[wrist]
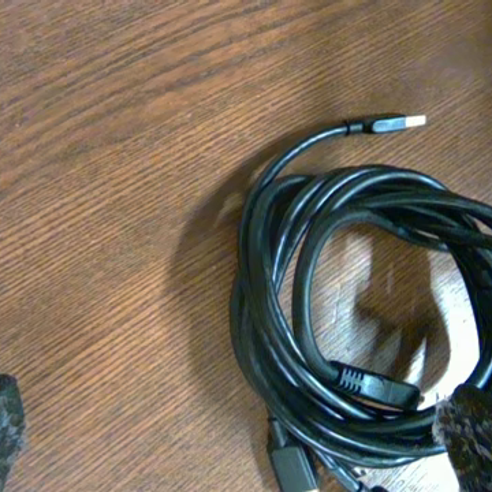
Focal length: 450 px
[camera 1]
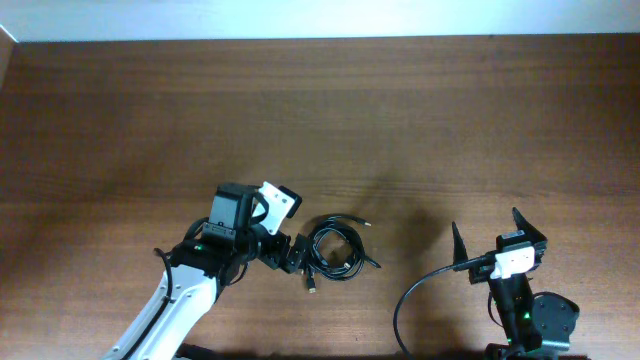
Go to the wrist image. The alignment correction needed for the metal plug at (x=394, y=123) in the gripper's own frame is 0.070 m to the right and 0.034 m up.
